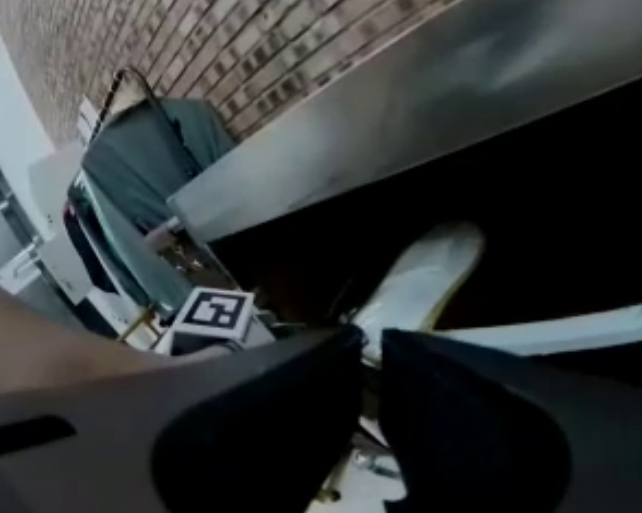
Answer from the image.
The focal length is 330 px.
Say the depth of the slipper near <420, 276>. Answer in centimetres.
around 45.4 centimetres

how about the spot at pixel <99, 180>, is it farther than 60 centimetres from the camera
yes

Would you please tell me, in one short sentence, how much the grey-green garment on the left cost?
I'm sorry, but the photo can't show what the garment cost.

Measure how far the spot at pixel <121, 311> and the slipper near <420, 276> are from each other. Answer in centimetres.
around 260.1 centimetres

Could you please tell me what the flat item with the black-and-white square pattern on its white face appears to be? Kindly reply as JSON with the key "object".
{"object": "fiducial marker"}

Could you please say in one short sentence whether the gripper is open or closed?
The gripper looks nearly closed, with only a narrow gap between its black fingers.

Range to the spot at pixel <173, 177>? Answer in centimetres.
around 95.9 centimetres

